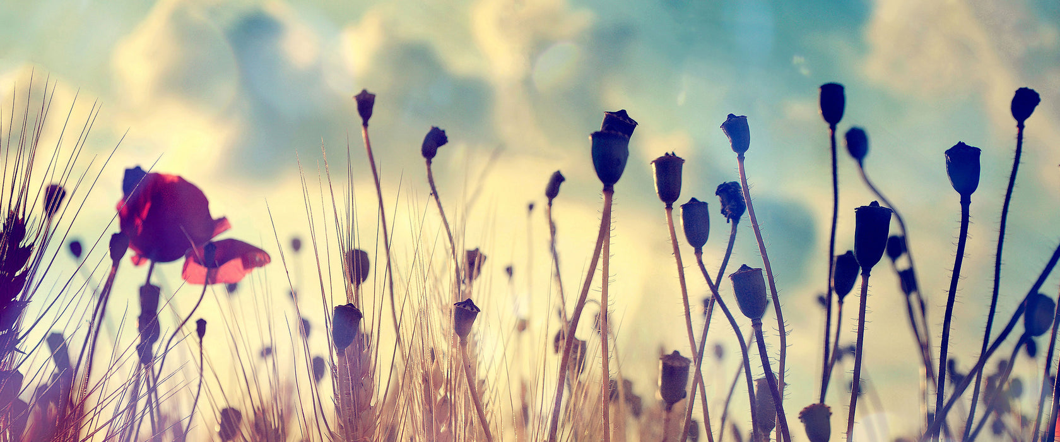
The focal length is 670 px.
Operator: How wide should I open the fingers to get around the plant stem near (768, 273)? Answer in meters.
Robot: 0.002 meters.
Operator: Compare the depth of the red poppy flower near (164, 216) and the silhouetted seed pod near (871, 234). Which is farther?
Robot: The red poppy flower.
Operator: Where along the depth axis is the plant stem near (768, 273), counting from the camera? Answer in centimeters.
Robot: 20.3 centimeters.
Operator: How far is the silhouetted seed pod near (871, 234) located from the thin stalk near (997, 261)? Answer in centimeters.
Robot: 3.8 centimeters.
